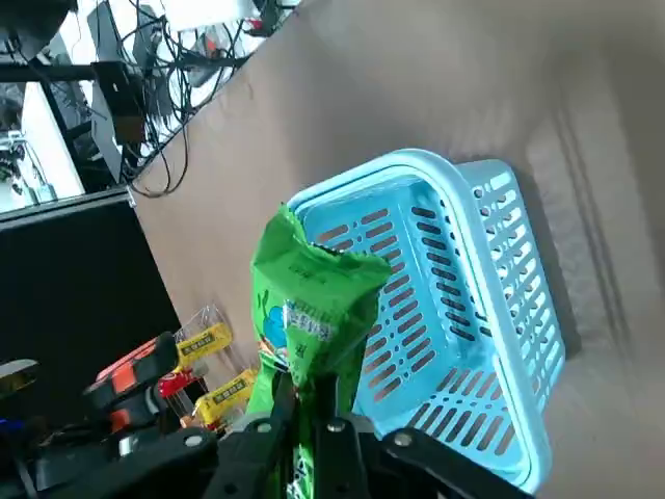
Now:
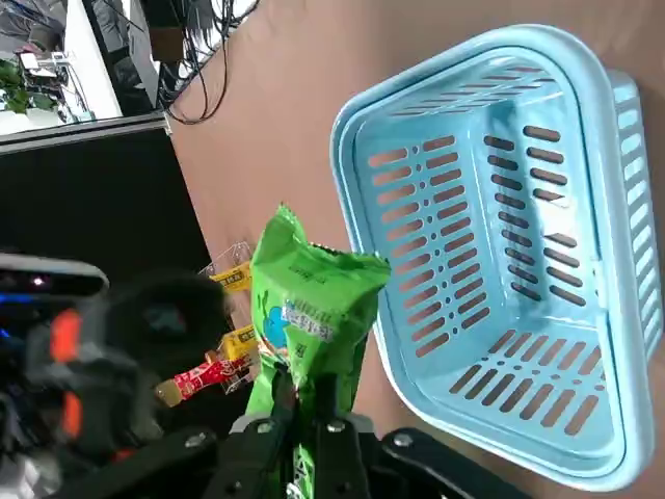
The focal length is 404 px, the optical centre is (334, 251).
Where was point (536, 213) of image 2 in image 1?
[460, 268]
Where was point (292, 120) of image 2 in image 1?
[250, 193]
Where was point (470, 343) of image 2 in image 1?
[420, 384]
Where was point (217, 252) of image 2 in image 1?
[186, 317]
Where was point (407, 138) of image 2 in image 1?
[347, 216]
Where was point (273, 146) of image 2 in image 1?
[235, 216]
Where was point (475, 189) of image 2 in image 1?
[410, 251]
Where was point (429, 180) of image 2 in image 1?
[369, 248]
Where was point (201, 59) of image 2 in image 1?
[162, 140]
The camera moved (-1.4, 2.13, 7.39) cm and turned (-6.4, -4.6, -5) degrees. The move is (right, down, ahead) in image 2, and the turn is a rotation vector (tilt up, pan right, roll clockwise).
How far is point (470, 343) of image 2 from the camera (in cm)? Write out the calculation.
Same point in image 1: (420, 384)
Lens distortion: small
With the camera's turn undone = (420, 384) rotated by (6.4, 4.6, 5) degrees = (441, 346)
Shift in x = 441 - 470 = -29 px
Pixels from centre = 441 - 334 = 107 px
Depth = (focal length * move right - pixels from centre * move ahead) / shift = (404 * (-1.4) - 107 * 7.39) / (-29) = (-565.6 - 790.73) / (-29) = -1356.33 / (-29) = 46.8 cm
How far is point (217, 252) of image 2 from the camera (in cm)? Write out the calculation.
Same point in image 1: (186, 317)
Lens distortion: small
With the camera's turn undone = (186, 317) rotated by (6.4, 4.6, 5) degrees = (220, 259)
Shift in y = 259 - 252 = 7 px, too small to triangulate
Depth ≈ 129.0 cm
